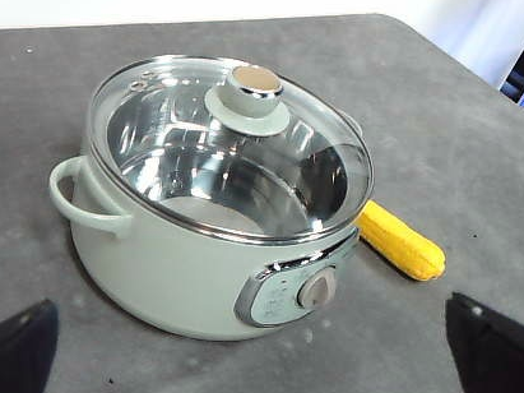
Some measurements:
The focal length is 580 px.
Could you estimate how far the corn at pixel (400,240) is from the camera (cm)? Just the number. 59.6
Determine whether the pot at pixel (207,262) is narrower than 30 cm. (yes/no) Yes
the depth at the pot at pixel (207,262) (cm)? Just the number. 40.1
